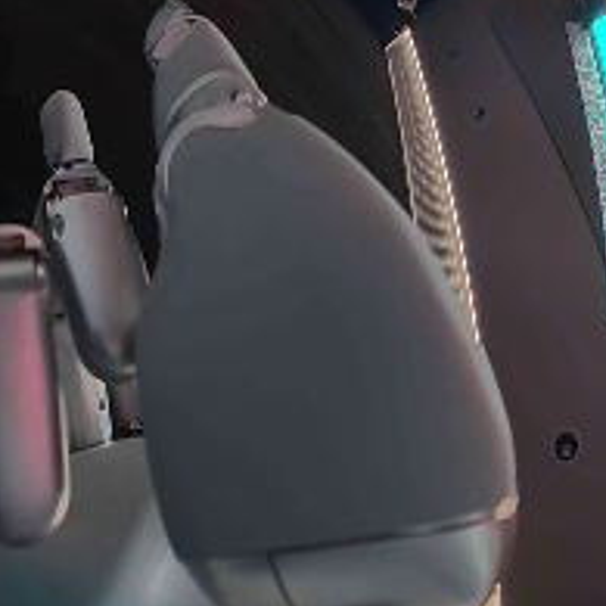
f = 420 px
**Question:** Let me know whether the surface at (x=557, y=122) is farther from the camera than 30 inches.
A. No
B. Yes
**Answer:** B

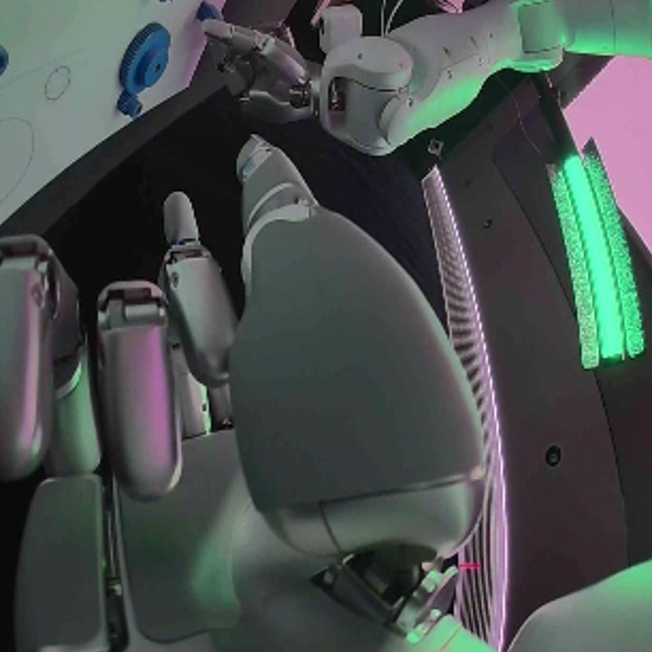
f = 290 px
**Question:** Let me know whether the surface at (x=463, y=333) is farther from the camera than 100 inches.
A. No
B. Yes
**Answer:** A

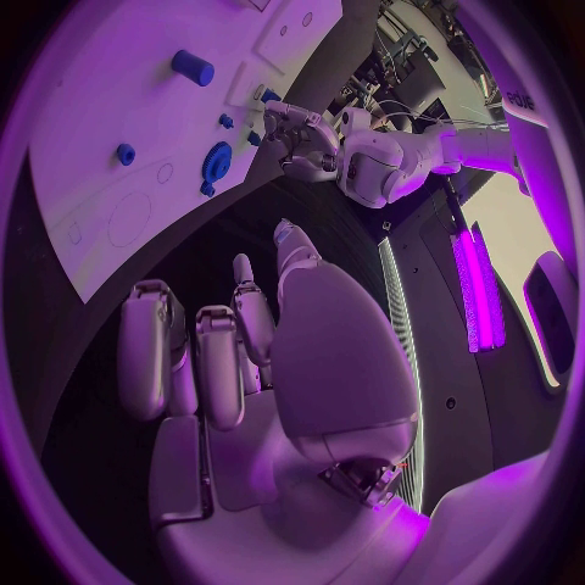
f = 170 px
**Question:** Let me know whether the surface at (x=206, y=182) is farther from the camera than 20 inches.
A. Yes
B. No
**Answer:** B

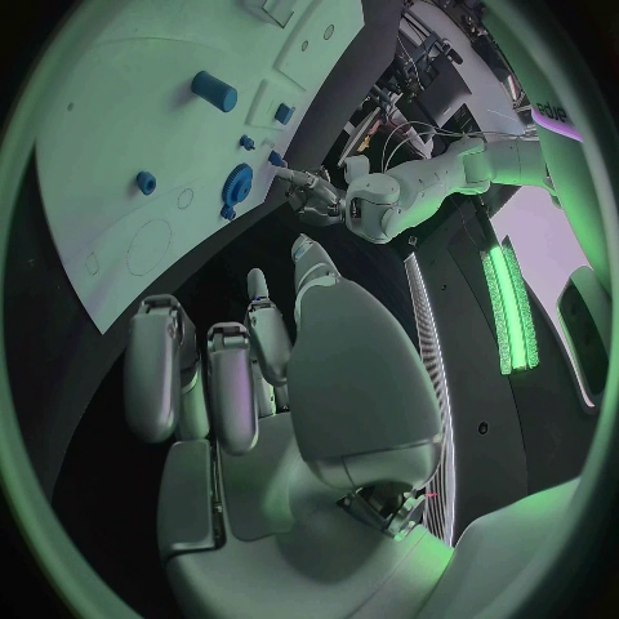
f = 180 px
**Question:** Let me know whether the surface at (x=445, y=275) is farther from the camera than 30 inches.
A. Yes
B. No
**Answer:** A

